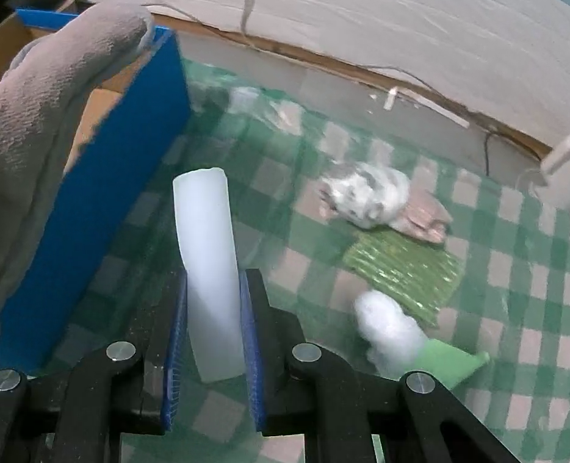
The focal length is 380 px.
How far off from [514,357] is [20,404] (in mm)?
395

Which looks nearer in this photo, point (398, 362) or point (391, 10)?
point (398, 362)

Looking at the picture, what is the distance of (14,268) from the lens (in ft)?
0.45

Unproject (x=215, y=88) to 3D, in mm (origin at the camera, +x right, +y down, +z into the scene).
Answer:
(-71, -151, 372)

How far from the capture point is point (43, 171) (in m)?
0.13

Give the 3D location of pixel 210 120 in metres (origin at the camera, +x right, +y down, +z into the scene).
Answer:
(-0.073, -0.111, 0.359)

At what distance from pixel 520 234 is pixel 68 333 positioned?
0.45m

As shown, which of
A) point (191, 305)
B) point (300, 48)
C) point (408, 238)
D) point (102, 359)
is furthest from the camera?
point (300, 48)

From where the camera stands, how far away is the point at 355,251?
1.057 feet

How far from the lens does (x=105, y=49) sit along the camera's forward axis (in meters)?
0.14

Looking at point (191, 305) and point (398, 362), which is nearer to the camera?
point (191, 305)

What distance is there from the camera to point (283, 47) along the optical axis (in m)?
0.90

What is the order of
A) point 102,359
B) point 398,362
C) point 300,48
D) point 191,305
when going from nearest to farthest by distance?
point 102,359 → point 191,305 → point 398,362 → point 300,48

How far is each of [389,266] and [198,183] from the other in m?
0.24

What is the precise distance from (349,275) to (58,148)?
25.3cm

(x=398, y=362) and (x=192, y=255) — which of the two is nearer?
(x=192, y=255)

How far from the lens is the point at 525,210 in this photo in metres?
0.35

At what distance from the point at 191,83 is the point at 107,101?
101 millimetres

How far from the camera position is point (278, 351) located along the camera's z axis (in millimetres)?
85

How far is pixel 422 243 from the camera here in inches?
12.93

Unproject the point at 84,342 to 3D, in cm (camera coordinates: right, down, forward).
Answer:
(-15.7, 9.5, 26.6)

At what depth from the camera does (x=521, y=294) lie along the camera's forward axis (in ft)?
1.10

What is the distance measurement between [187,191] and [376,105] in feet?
2.81
